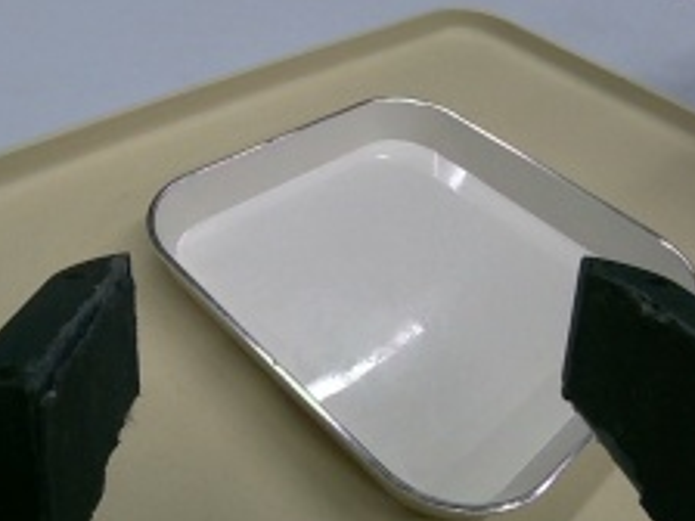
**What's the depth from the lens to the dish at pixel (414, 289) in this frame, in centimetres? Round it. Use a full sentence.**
Looking through the camera, the dish at pixel (414, 289) is about 24 centimetres away.

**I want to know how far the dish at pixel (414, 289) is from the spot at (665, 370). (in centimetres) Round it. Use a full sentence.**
Going straight from the dish at pixel (414, 289) to the spot at (665, 370) covers 16 centimetres.

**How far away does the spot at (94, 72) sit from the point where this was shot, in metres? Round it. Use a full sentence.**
In camera coordinates, the spot at (94, 72) has a depth of 0.32 metres.

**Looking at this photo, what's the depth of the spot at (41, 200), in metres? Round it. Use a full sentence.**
The spot at (41, 200) appears at a camera distance of 0.24 metres.

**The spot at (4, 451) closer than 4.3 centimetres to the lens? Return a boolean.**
false

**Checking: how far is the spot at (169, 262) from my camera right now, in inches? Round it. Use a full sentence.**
The distance between the lens and the spot at (169, 262) is 8 inches.

